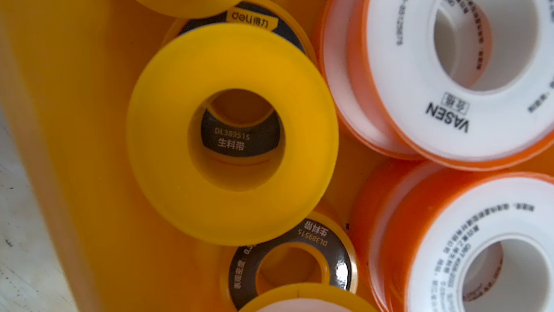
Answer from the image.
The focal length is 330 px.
**Suppose a caption reads 'the orange-rimmed sealing tape spool near [491, 264] appears on the right side of the plain yellow spool near [231, 204]'. Is the caption correct?**
Yes.

**Suppose I flip the picture like a mirror. Where does the orange-rimmed sealing tape spool near [491, 264] land relative to the plain yellow spool near [231, 204]: right or left?**
Left.

**Sweeping your gaze down the frame from its upper edge, which would you notice first, the orange-rimmed sealing tape spool near [491, 264] or the plain yellow spool near [231, 204]?**
The plain yellow spool.

**Which of the orange-rimmed sealing tape spool near [491, 264] or the plain yellow spool near [231, 204] leaves more empty space between itself and the top of the image?**
The orange-rimmed sealing tape spool.

